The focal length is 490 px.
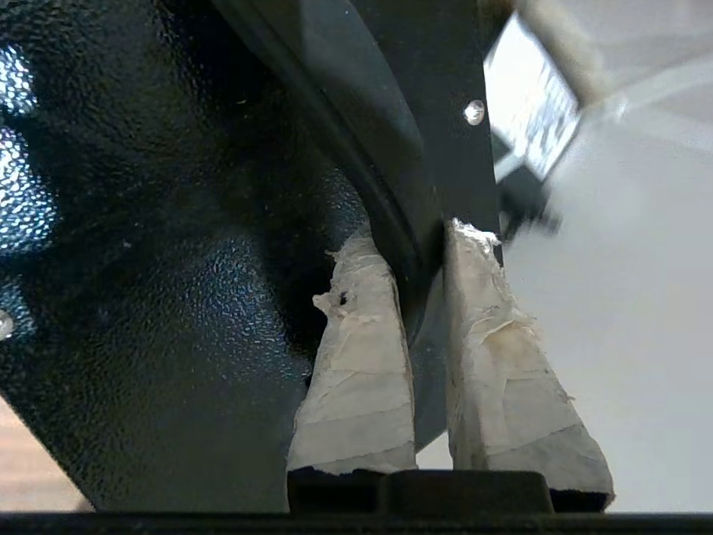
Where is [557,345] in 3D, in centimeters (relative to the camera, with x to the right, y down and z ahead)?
(22.2, 8.7, 53.0)

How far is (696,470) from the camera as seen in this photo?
1.349ft

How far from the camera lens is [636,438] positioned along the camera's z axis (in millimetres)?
451

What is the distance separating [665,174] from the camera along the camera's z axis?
1.636 ft

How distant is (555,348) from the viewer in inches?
20.88

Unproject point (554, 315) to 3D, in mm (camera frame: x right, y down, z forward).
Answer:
(224, 55, 542)

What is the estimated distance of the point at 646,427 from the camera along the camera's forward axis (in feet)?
1.466

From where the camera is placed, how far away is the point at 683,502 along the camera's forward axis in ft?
1.351

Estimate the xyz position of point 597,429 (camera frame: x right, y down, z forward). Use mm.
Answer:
(242, 163, 477)

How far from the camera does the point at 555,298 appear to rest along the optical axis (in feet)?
1.791

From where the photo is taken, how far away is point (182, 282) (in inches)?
5.70

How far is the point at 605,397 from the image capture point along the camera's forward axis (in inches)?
18.86
